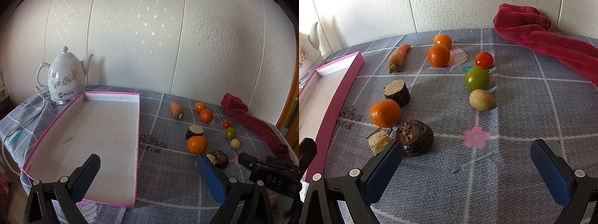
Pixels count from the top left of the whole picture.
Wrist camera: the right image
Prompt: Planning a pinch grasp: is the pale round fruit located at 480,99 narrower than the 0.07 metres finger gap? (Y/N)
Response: Y

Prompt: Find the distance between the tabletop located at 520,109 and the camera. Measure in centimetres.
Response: The depth is 19.1 centimetres.

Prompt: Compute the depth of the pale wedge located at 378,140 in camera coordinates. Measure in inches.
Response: About 5.4 inches.

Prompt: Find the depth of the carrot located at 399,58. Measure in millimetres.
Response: Somewhere near 257 millimetres.

